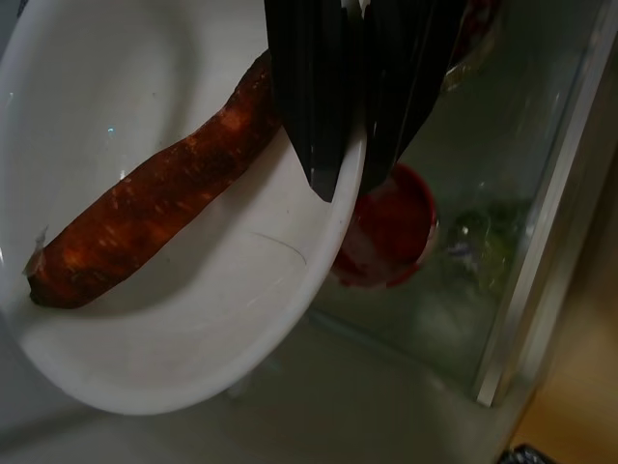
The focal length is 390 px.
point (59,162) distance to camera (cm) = 16.3
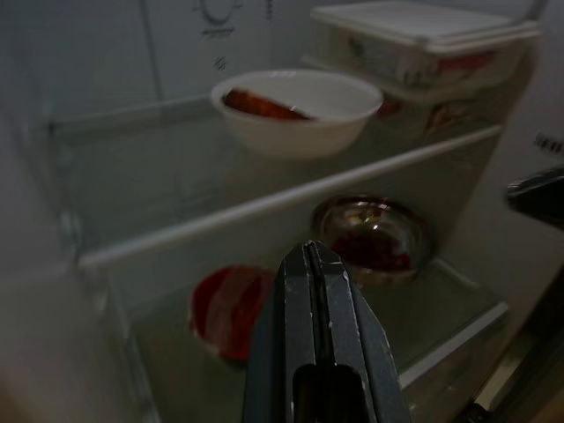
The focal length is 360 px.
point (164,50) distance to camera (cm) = 38.0
